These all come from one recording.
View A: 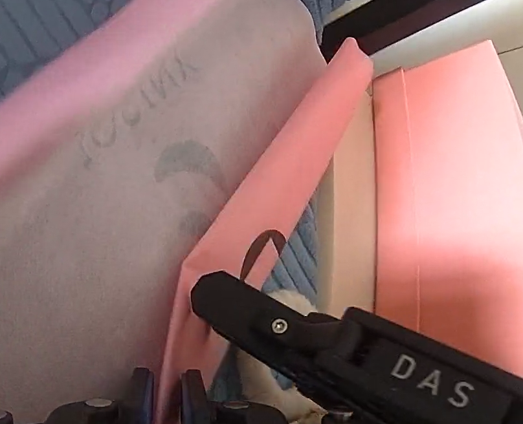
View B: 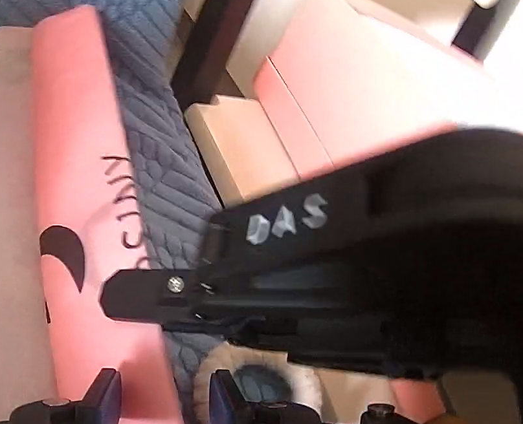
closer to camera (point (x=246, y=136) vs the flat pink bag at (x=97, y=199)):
The flat pink bag at (x=97, y=199).
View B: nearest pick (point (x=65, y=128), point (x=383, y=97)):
Point (x=65, y=128).
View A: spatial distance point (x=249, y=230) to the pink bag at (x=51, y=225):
7.8 cm.
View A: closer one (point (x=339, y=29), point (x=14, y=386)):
Point (x=14, y=386).
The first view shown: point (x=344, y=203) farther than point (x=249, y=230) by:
12.0 cm.
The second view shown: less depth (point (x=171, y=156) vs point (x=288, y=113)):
Point (x=171, y=156).
